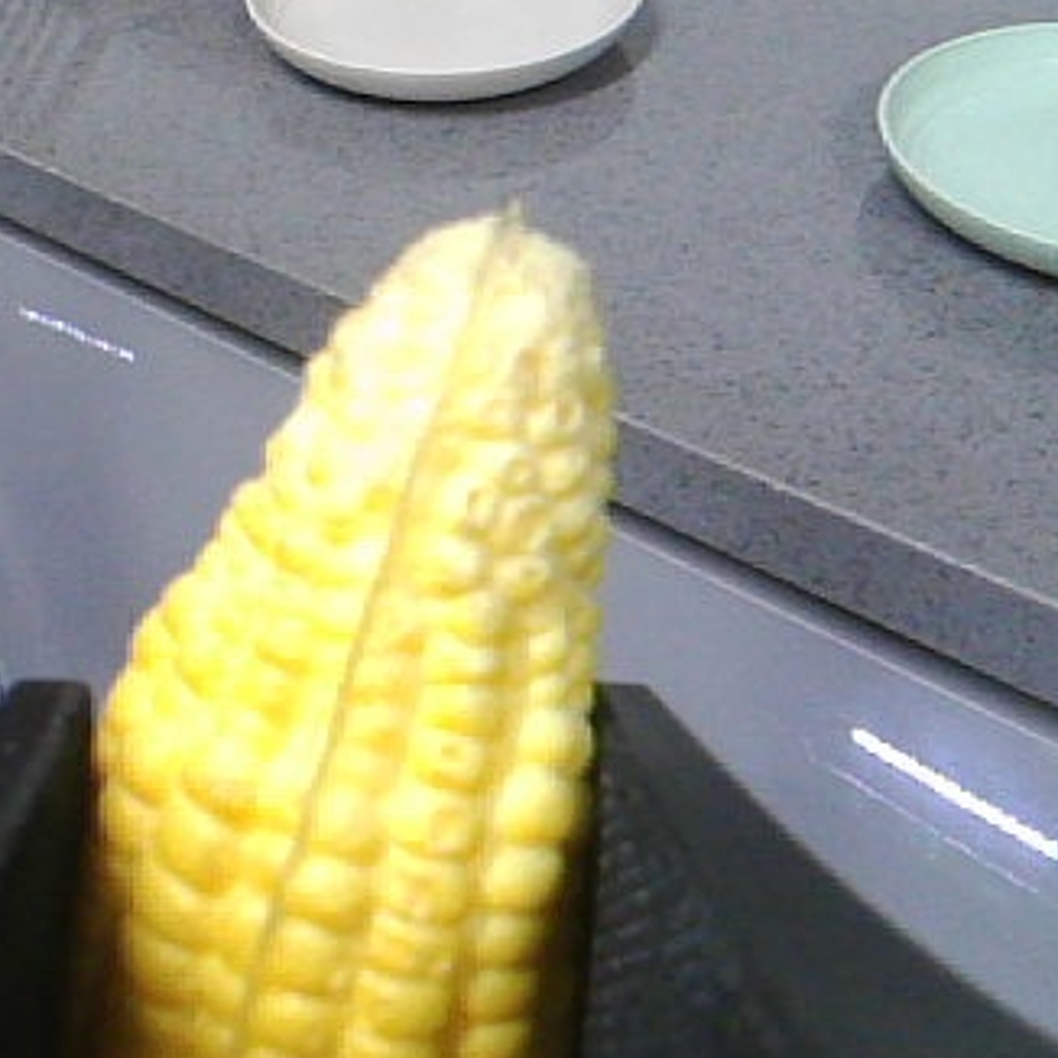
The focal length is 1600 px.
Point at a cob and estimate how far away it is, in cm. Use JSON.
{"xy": [332, 936], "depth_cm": 9.6}
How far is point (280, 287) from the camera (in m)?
0.67
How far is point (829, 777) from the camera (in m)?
0.59
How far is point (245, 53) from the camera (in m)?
0.82
